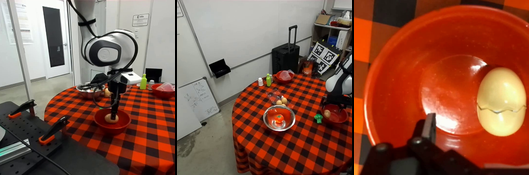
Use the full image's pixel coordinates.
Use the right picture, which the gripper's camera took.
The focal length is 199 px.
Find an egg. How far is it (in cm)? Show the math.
Location: (501, 92)
Edge pixels: (501, 67), (501, 136)
Size in pixels = 136 - 67 = 69 px
Physical size ≈ 6.2 cm
Distance = focal length · physical size / size in pixels = 199 · 6.2 / 69 = 17.9 cm
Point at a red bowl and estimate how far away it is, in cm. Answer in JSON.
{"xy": [400, 81], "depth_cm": 18.3}
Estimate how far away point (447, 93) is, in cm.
21.2
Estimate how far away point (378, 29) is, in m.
0.20
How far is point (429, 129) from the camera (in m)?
0.13
